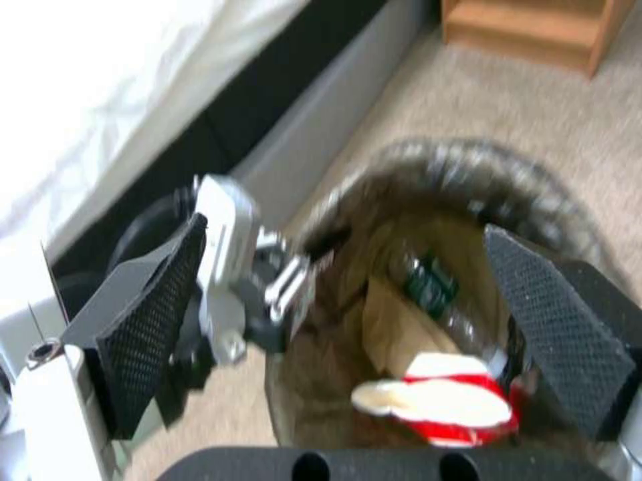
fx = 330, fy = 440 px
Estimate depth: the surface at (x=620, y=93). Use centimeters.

about 70.3 cm

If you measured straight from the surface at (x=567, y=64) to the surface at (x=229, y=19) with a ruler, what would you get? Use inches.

about 31.0 in

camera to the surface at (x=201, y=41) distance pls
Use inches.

about 20.6 in

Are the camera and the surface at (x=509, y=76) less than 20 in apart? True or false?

false

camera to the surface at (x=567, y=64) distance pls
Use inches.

about 30.5 in

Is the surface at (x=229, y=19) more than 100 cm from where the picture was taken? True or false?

false

